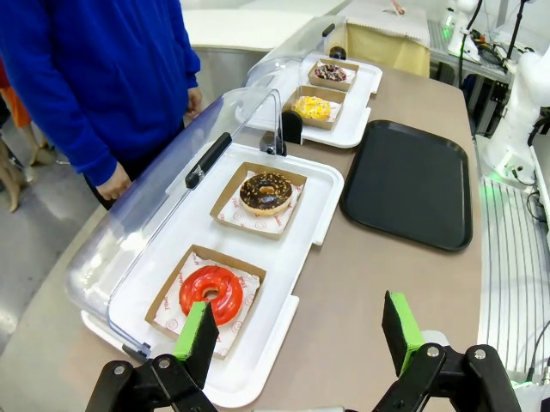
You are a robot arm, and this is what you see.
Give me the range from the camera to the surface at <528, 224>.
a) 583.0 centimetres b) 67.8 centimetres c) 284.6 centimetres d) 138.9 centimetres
b) 67.8 centimetres

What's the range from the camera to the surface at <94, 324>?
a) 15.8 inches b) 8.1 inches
a) 15.8 inches

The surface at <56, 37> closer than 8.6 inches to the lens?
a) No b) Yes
a) No

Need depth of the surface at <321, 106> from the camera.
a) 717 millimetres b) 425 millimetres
a) 717 millimetres

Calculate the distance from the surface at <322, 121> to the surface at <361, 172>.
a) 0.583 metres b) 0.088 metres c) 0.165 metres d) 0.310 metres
c) 0.165 metres

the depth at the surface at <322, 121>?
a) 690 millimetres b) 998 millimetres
a) 690 millimetres

